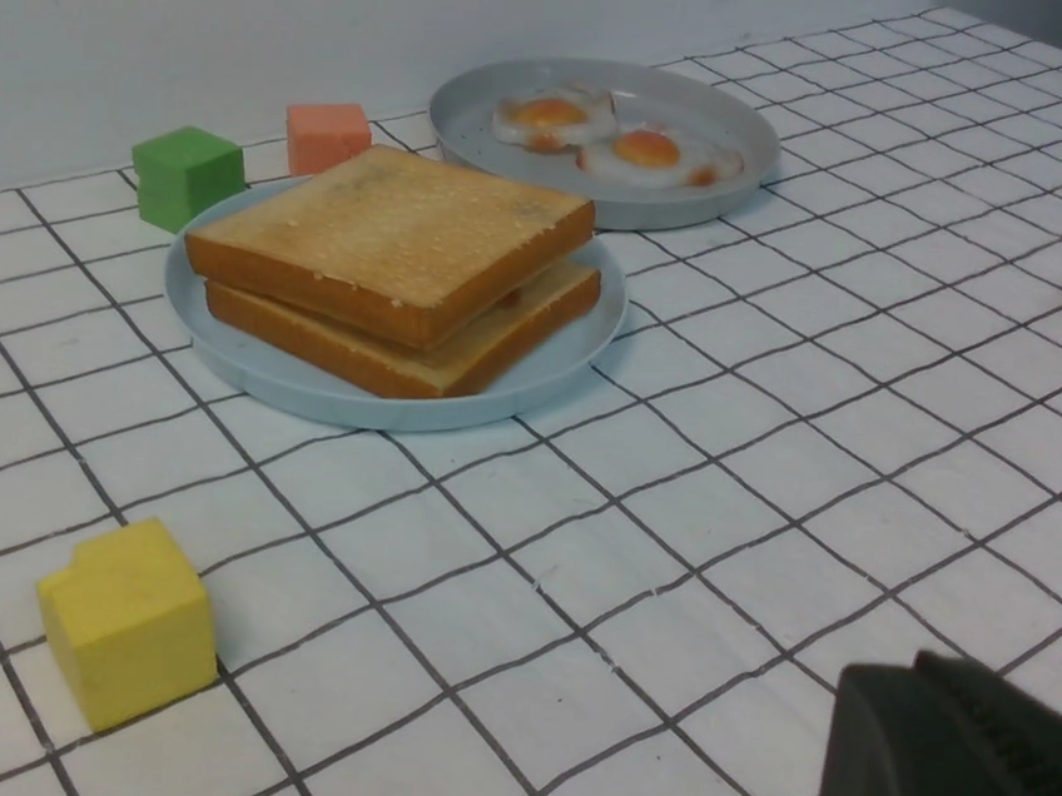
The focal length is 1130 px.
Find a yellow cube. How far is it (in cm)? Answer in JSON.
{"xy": [127, 611], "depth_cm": 29.2}
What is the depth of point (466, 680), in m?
0.329
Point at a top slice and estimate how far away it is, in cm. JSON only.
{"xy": [393, 245], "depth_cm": 43.9}
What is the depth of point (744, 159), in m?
0.643
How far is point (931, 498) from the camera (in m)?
0.425
